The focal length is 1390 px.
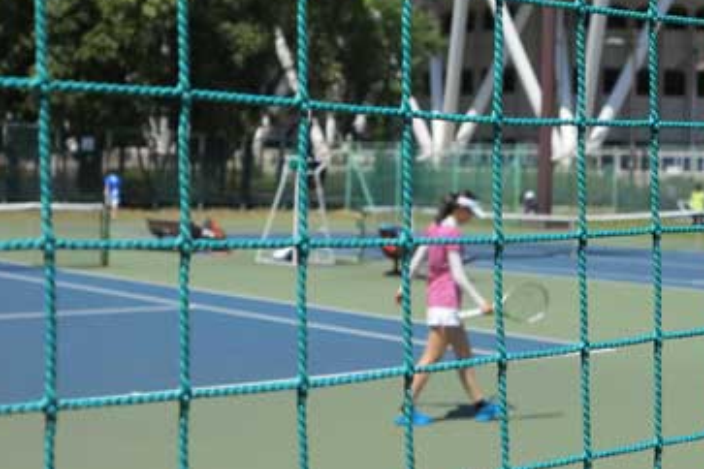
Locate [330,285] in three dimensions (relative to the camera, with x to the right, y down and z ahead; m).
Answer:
(-0.28, 0.67, 18.42)

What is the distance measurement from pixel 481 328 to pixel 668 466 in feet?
22.5

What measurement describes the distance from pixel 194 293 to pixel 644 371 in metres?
7.36

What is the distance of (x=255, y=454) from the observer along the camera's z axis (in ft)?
24.7

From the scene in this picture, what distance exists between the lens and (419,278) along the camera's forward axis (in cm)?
1657

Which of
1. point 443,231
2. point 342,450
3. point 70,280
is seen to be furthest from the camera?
point 70,280

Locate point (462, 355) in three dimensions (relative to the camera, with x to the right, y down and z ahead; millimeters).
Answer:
(729, 796, 9209)

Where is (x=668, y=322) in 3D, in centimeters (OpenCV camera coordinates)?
(336, 94, 1481)

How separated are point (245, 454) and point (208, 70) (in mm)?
27077

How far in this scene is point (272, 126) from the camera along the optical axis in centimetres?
3747

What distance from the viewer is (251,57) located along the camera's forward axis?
34.2 meters

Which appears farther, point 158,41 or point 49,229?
point 158,41

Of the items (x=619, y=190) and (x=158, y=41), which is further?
(x=619, y=190)

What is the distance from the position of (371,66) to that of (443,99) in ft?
43.5

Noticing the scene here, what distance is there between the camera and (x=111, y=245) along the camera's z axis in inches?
81.7

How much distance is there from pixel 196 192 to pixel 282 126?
11.5ft

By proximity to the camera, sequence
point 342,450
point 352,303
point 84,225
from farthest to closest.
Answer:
1. point 84,225
2. point 352,303
3. point 342,450

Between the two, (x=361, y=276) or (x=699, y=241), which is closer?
(x=361, y=276)

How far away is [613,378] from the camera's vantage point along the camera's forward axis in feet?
34.4

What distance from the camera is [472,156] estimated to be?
39.3 m

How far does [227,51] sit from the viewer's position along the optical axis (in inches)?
1326

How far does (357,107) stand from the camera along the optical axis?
2.70m

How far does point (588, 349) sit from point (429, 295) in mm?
6009
